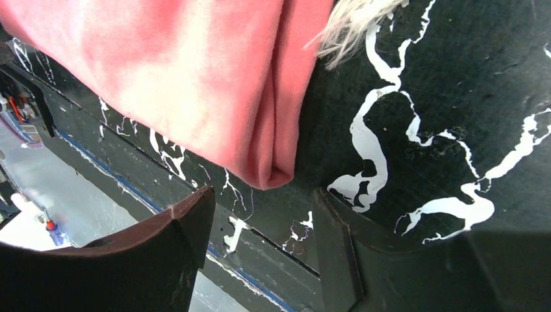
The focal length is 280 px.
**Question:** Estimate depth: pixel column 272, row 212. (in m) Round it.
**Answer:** That's 0.18 m.

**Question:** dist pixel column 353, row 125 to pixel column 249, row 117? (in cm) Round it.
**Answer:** My estimate is 5 cm.

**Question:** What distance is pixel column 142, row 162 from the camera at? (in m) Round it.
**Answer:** The camera is 0.26 m from pixel column 142, row 162.

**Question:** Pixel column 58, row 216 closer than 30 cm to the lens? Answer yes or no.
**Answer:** No

